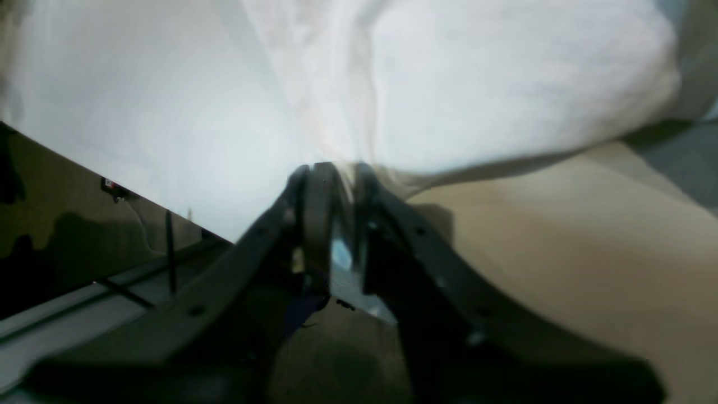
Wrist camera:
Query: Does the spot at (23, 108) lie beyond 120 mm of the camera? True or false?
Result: True.
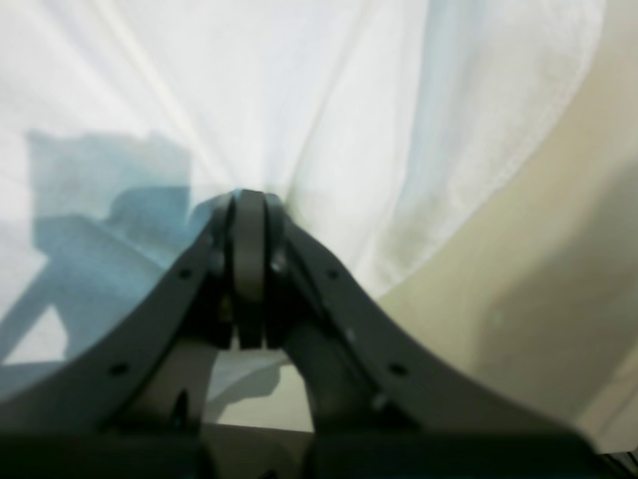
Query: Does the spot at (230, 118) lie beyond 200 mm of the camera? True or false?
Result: False.
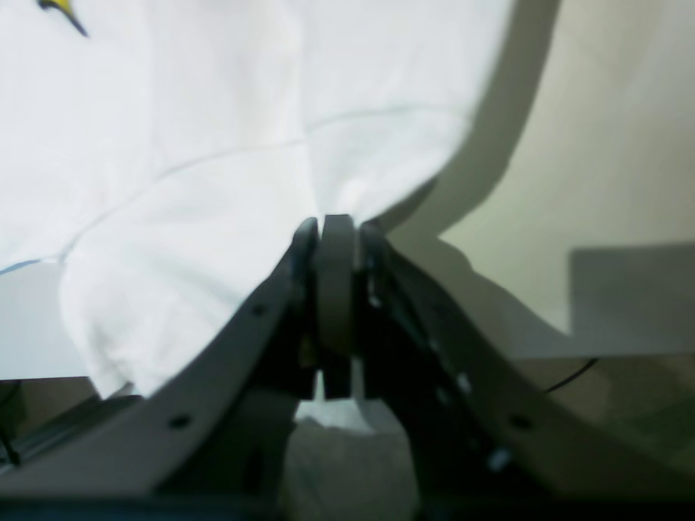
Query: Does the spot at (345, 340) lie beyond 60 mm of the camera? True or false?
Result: True.
